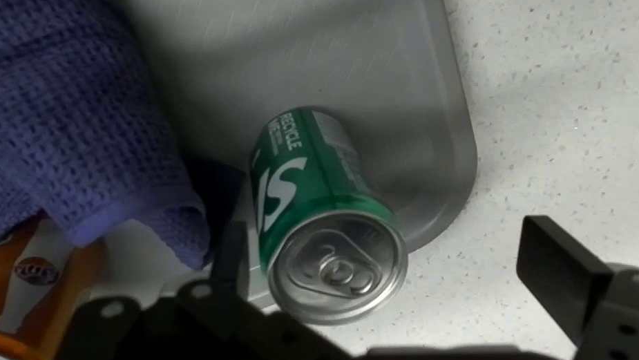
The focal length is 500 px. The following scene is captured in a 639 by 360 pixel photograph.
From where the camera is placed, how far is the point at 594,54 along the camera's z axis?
0.928 feet

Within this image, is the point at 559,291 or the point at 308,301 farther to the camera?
the point at 308,301

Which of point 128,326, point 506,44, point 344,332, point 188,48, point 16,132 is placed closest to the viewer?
point 128,326

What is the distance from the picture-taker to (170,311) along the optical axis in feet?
0.363

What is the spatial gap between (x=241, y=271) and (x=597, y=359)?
7.8cm

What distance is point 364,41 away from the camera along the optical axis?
0.257 m

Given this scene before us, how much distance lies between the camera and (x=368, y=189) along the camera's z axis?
200 millimetres

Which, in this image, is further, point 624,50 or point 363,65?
point 624,50

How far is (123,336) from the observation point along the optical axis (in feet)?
0.310

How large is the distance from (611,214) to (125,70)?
30.8 cm

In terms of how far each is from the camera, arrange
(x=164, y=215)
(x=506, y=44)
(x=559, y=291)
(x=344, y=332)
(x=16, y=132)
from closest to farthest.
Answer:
(x=559, y=291), (x=16, y=132), (x=164, y=215), (x=506, y=44), (x=344, y=332)

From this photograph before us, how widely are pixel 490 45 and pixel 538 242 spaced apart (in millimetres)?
152

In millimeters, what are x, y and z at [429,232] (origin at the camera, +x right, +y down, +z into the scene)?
(65, 31, 305)

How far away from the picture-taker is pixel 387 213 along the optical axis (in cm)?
19.3

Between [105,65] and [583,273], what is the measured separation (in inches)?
6.89

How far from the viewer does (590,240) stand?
347 mm

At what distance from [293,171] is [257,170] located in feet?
0.124

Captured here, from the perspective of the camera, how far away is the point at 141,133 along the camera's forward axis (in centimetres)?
18.2

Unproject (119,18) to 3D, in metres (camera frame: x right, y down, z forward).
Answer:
(-0.088, -0.071, 0.217)

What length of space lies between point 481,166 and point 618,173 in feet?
0.294

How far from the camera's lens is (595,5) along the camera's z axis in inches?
10.61

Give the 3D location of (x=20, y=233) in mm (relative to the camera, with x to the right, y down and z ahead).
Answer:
(-151, 27, 246)

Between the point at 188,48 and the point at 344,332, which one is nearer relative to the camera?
the point at 188,48
